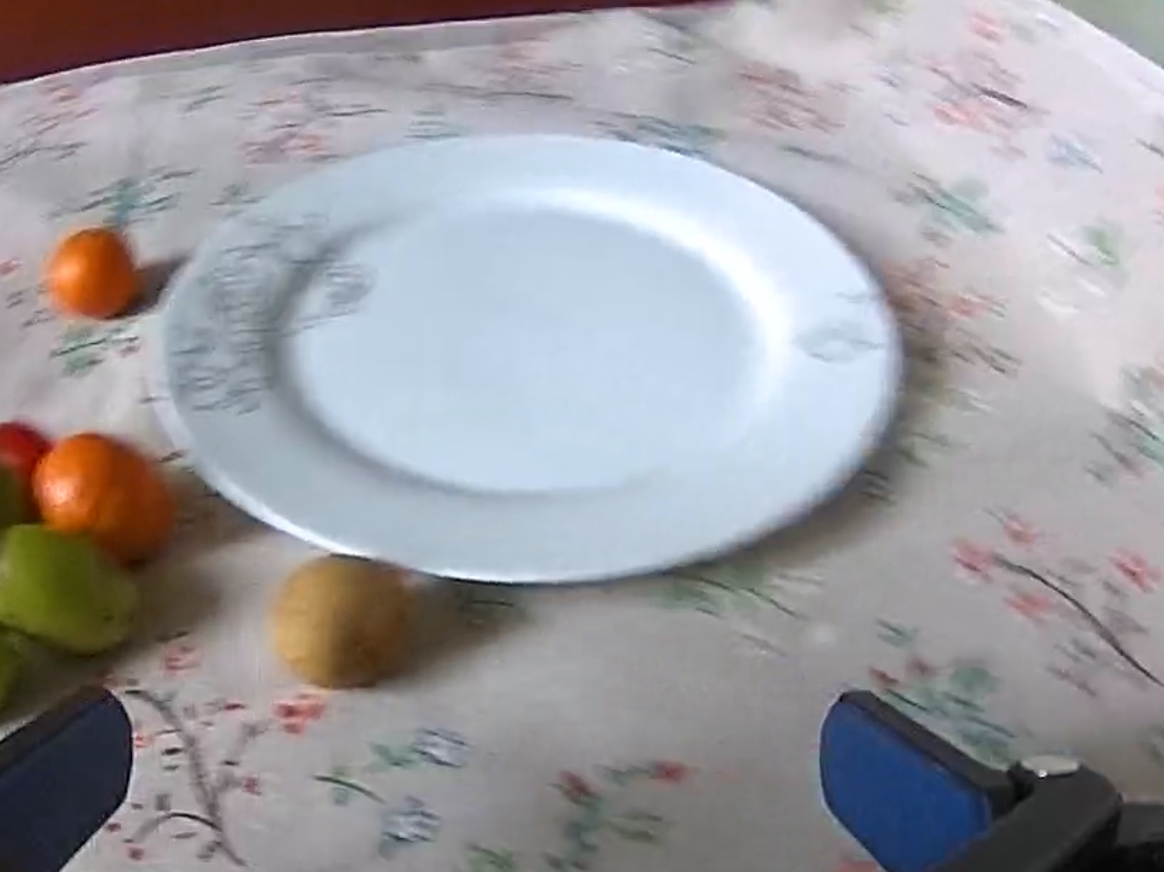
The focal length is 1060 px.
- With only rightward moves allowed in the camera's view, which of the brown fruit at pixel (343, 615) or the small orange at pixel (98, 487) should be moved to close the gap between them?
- the small orange
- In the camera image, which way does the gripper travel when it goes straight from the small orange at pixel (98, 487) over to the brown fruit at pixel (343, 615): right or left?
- right
